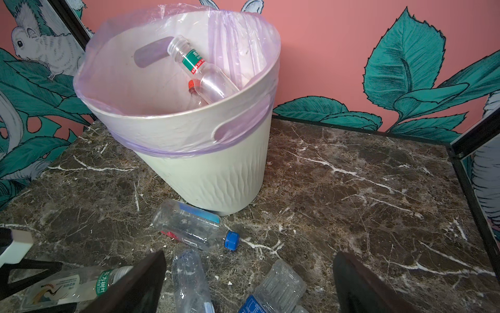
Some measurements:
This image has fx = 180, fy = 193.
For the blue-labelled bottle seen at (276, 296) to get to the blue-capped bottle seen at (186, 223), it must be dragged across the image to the left.
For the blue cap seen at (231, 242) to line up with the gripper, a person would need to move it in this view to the right.
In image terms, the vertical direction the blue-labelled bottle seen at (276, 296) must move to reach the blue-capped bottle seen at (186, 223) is up.
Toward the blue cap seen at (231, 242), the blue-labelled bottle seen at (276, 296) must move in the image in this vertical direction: up.
